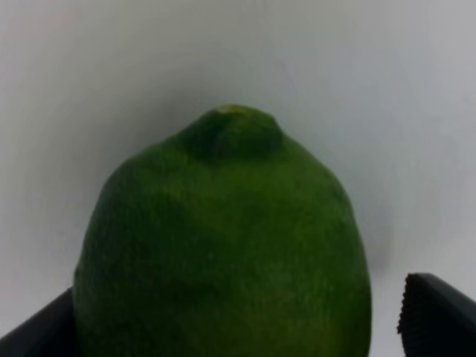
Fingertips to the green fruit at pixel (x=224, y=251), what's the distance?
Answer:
0.048 metres
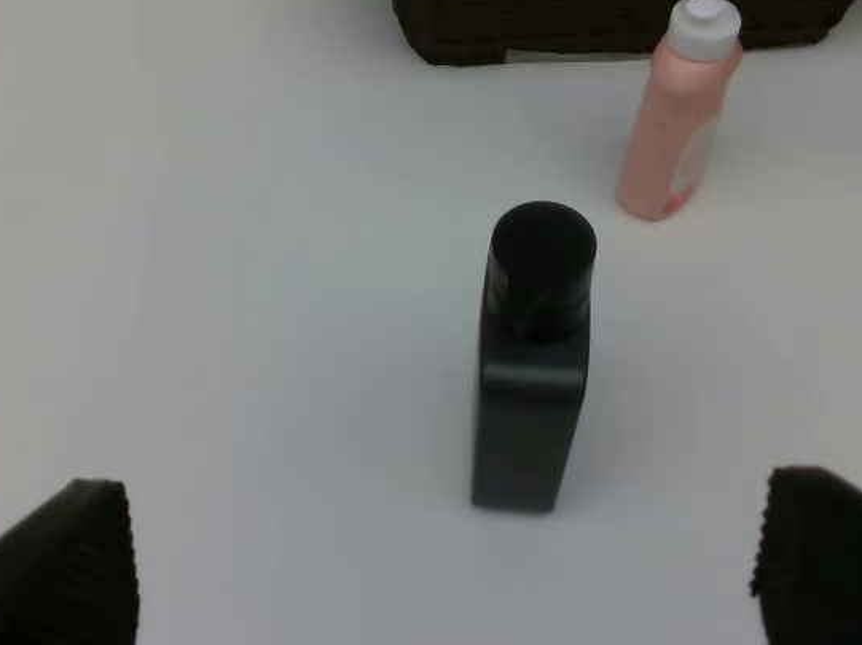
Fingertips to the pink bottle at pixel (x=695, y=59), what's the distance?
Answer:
0.302 metres
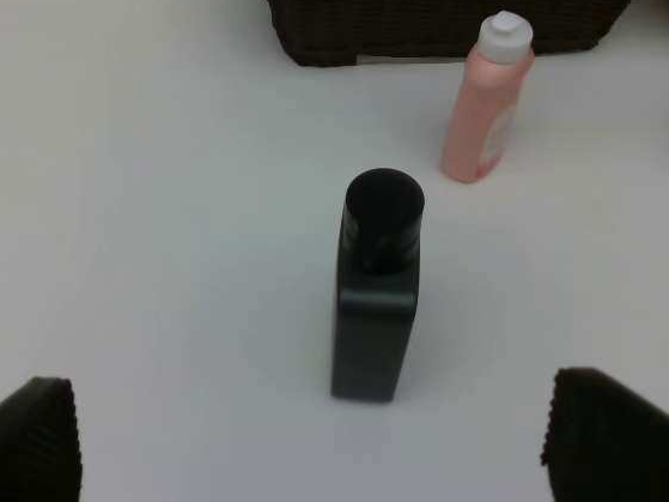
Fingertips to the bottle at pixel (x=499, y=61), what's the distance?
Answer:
0.302 metres
